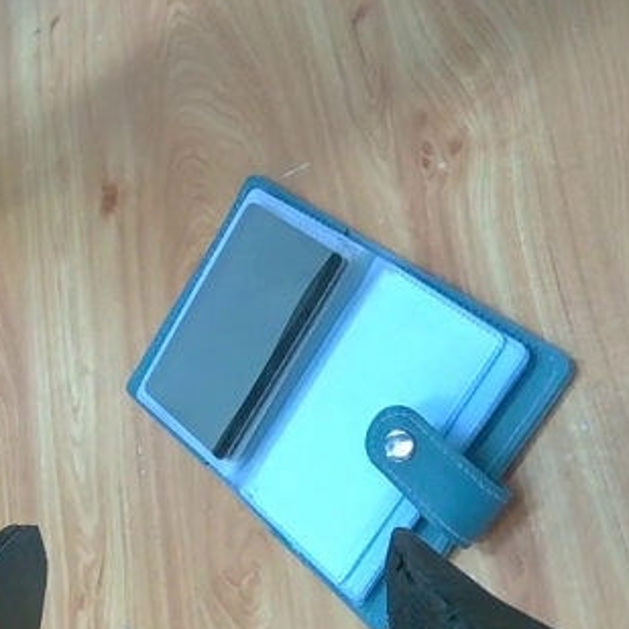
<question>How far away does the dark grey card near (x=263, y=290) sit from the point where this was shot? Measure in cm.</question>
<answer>32.5 cm</answer>
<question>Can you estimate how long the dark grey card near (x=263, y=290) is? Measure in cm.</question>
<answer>8.4 cm</answer>
